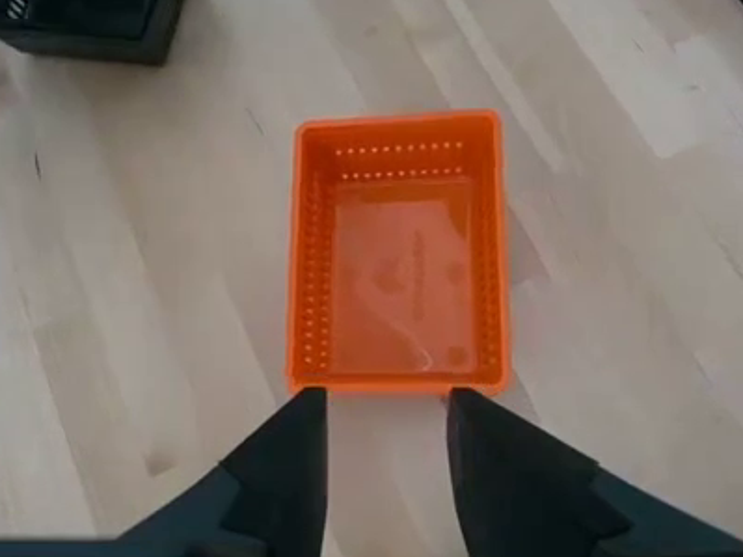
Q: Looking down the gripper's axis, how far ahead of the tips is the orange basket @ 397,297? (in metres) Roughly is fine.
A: 0.25 metres along the approach axis.
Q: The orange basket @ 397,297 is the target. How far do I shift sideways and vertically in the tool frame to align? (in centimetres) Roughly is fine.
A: The in-plane displacement from the gripper axis to the orange basket @ 397,297 amounts to 3 centimetres to the right and 6 centimetres down.
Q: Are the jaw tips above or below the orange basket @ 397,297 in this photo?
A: In the photo, the jaw tips are below the orange basket @ 397,297.
